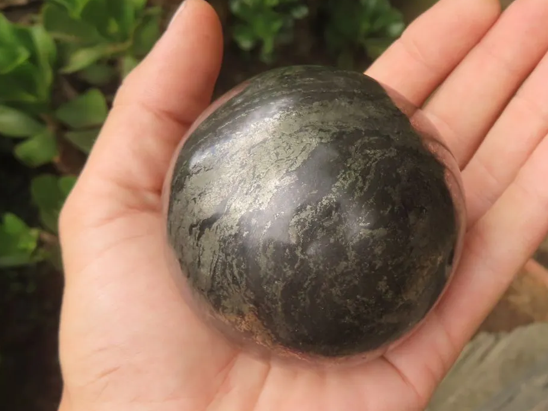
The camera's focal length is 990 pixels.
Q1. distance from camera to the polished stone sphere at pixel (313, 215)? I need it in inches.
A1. 9.0 inches or so.

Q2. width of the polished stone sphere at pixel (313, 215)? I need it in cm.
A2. It measures about 7.1 centimetres.

